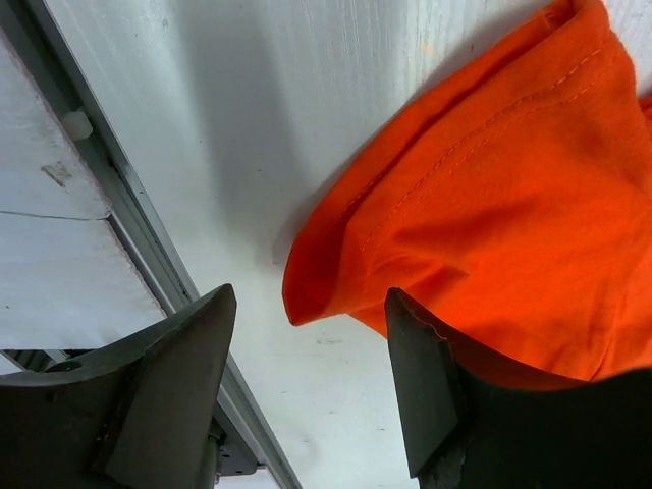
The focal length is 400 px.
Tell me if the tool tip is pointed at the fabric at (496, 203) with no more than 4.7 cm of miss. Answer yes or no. no
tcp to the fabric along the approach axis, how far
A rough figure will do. 3 cm
